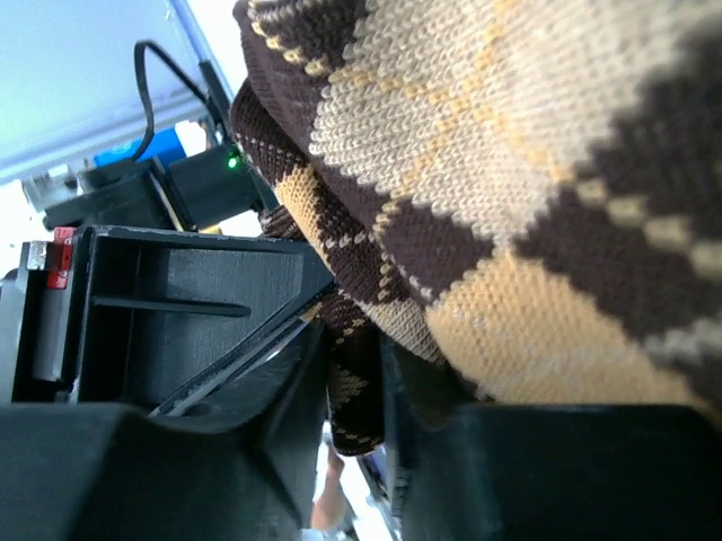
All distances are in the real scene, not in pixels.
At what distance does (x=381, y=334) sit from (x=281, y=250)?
0.043 meters

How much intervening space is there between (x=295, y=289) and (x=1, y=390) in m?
0.093

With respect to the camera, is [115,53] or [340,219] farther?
[115,53]

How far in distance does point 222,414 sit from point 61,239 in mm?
108

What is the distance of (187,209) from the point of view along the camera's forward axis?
1.177ft

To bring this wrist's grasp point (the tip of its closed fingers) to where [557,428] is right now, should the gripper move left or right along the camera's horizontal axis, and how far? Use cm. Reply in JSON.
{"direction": "right", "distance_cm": 1.9}

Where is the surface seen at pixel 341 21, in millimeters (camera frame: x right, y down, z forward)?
(-5, -47, 84)

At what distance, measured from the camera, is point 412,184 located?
8.5cm

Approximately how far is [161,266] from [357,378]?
7.6cm

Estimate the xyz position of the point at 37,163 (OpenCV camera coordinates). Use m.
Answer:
(-0.454, -0.142, 0.598)

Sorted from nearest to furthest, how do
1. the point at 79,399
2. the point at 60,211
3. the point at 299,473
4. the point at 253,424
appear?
the point at 253,424, the point at 299,473, the point at 79,399, the point at 60,211

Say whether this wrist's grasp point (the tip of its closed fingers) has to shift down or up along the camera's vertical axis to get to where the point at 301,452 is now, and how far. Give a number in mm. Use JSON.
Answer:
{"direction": "down", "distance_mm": 26}

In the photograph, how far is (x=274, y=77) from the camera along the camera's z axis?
103mm

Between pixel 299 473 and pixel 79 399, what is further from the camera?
pixel 79 399

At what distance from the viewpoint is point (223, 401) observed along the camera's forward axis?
7.6 centimetres

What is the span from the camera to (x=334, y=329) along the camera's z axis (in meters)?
0.125

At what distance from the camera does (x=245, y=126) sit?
123 mm

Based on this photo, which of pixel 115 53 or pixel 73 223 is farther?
pixel 115 53

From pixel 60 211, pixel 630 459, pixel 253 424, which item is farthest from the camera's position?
pixel 60 211

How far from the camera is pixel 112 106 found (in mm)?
616

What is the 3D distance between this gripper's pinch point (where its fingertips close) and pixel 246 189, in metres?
0.259

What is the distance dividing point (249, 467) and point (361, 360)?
6.0 cm

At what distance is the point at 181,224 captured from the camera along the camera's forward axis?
36.9 cm

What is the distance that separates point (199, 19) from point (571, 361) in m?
0.393

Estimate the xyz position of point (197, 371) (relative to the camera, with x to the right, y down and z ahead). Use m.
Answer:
(-0.055, 0.033, 0.142)

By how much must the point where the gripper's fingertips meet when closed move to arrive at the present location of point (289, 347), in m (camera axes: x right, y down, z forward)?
(-0.015, 0.001, -0.039)

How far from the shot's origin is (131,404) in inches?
5.70
